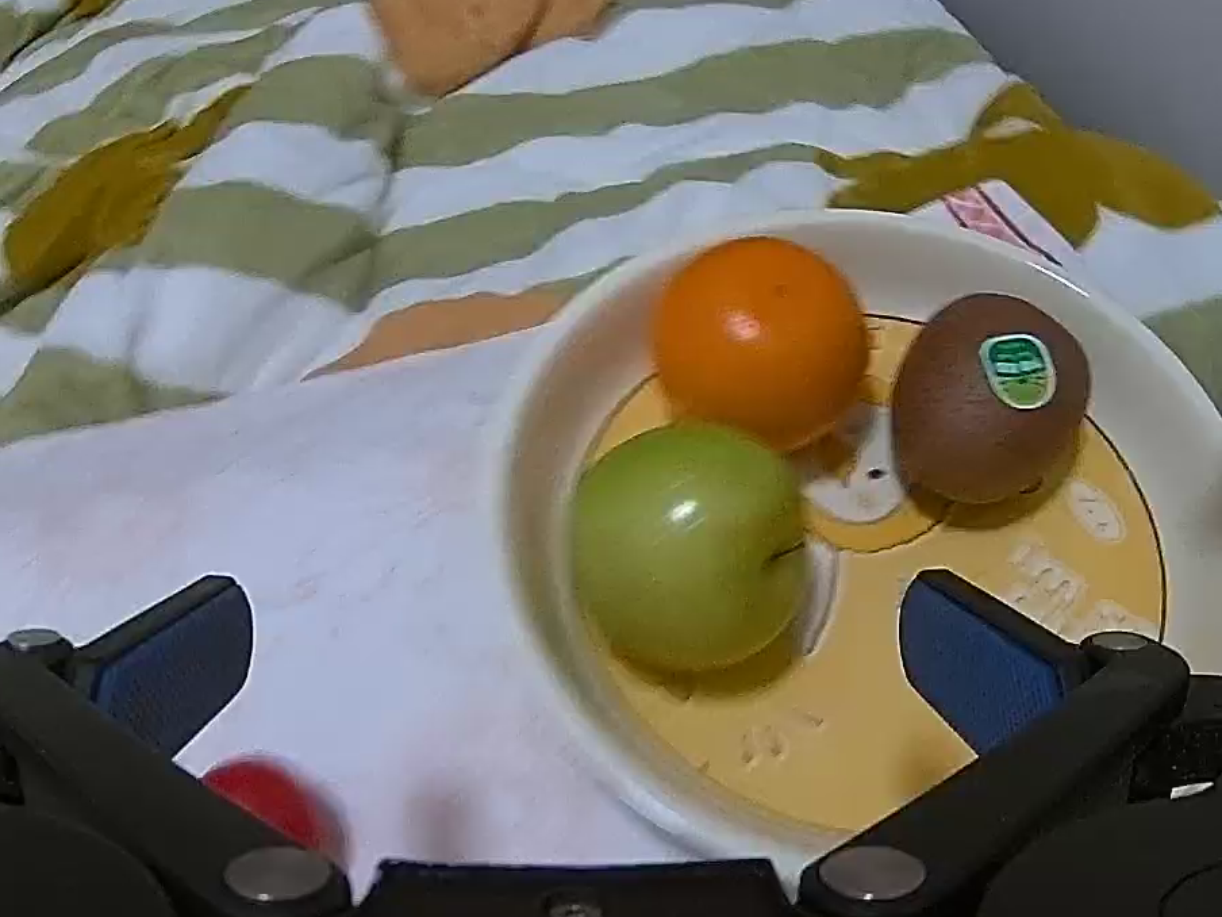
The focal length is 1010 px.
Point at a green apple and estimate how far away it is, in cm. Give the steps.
Pixel: (688, 545)
Edge pixels: (567, 561), (804, 546)
Span in the image = sqrt((804 - 567)**2 + (561 - 546)**2) = 237 px
Physical span ~ 5.3 cm
Distance = focal length * physical span / span in the image = 1010 * 5.3 / 237 = 22.6 cm
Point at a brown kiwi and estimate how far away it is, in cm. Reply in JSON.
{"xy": [990, 394], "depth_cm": 23.8}
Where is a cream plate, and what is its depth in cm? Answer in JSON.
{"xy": [1206, 482], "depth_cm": 23.5}
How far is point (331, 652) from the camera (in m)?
0.243
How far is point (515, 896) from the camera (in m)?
0.061
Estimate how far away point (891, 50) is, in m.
0.743
